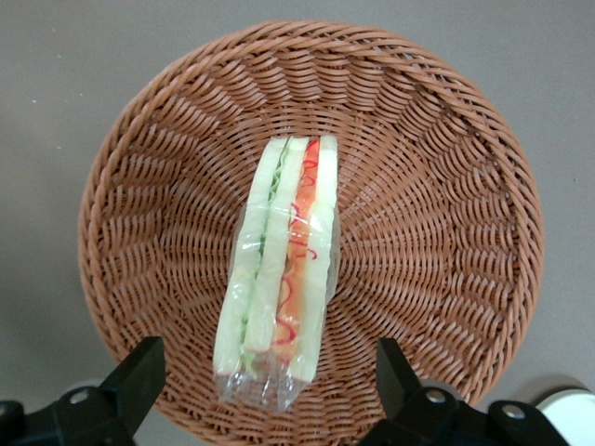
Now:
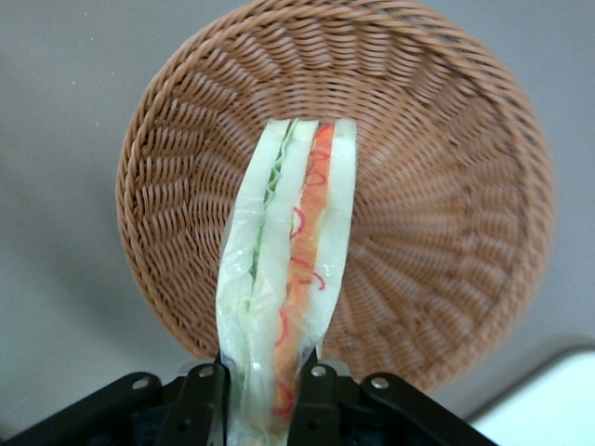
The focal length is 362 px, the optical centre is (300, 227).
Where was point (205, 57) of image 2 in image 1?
[191, 82]
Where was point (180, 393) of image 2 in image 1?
on the gripper
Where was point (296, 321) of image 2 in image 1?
moved
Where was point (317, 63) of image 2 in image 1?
[306, 95]
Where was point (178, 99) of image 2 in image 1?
[157, 125]
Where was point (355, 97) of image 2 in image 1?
[343, 131]
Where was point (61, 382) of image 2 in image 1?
out of view
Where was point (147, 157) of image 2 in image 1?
[118, 186]
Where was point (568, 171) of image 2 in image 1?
[545, 210]
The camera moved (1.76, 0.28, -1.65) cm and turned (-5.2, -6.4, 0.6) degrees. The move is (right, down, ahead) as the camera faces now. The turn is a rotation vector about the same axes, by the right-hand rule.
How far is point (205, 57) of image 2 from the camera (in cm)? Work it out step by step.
Same point in image 1: (191, 82)
Lens distortion: small
Without the rotation = (191, 82) rotated by (5.2, 6.4, -0.6) degrees = (229, 48)
Disparity in x = 229 - 205 = 24 px
Pixels from centre = 229 - 300 = -71 px
Depth = (focal length × move right - pixels from centre × move ahead) / disparity = (362 × 1.76 - (-71) × (-1.65)) / 24 = (637.12 - 117.15) / 24 = 519.97 / 24 = 21.7 cm
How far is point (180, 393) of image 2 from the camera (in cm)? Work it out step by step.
Same point in image 1: it moves with the camera, so can't triangulate
Depth ≈ 10.6 cm
